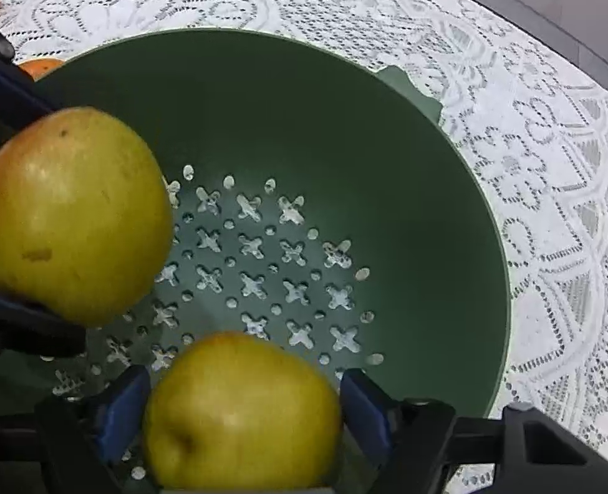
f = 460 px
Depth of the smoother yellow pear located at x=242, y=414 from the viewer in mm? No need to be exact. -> 113
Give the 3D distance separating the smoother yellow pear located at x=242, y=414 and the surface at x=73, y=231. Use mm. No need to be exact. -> 63
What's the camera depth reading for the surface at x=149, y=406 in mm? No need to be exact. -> 119
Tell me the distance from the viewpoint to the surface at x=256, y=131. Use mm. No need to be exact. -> 215
